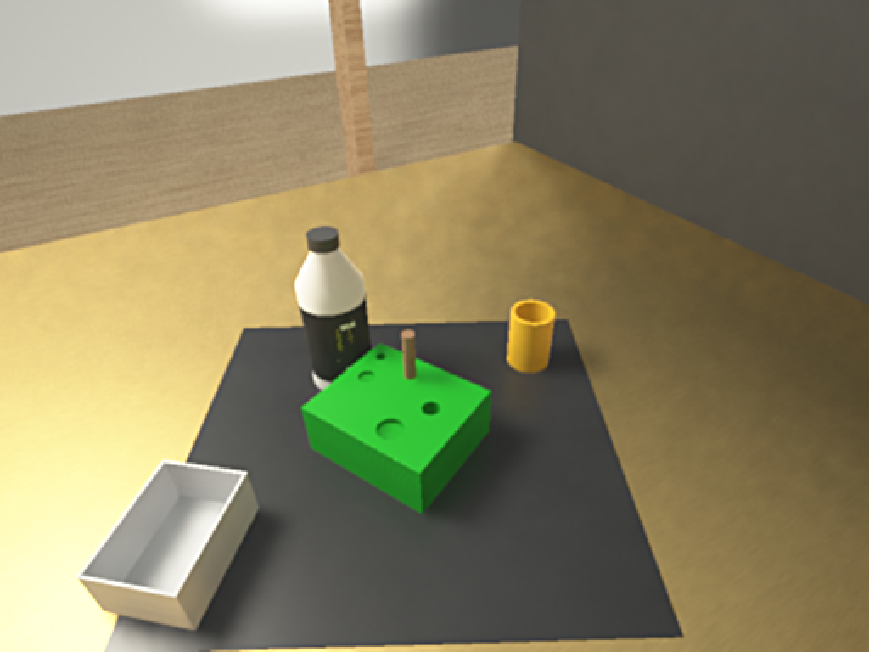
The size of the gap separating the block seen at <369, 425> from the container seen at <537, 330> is 9 cm.
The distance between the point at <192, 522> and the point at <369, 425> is 16 cm.
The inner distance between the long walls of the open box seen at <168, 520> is 7 cm.
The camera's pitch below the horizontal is 37°.
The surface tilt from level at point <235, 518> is 90°.
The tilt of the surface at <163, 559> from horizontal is 0°.
